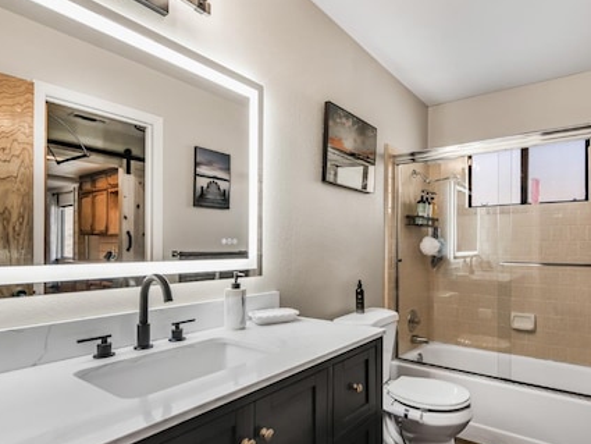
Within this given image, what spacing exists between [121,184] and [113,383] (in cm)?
64

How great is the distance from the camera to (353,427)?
1.26 m

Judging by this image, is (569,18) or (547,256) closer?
(569,18)

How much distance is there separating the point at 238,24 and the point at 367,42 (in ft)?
3.41

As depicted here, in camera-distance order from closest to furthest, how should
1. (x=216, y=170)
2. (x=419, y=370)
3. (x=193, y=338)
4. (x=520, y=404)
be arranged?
(x=193, y=338)
(x=216, y=170)
(x=520, y=404)
(x=419, y=370)

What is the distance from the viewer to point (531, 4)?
6.41 ft

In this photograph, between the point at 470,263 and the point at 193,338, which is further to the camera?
the point at 470,263

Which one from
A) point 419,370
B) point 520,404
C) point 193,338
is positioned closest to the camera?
point 193,338

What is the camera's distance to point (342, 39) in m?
2.37

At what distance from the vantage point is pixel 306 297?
6.59 ft

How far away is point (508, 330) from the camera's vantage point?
2587 millimetres

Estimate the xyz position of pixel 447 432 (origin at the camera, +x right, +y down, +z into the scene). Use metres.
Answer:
(0.72, 0.99, 1.67)

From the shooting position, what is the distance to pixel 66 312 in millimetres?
1235

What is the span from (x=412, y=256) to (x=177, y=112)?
2037 millimetres

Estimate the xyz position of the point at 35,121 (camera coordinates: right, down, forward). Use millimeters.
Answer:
(-727, -280, 1225)

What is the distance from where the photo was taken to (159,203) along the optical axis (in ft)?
4.91

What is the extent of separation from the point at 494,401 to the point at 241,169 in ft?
6.53

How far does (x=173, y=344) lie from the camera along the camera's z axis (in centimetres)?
132

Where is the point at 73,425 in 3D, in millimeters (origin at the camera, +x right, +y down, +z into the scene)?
(-399, 374, 742)

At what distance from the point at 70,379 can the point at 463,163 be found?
8.72ft

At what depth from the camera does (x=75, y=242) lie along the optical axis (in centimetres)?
127

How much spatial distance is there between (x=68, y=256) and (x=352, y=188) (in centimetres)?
158
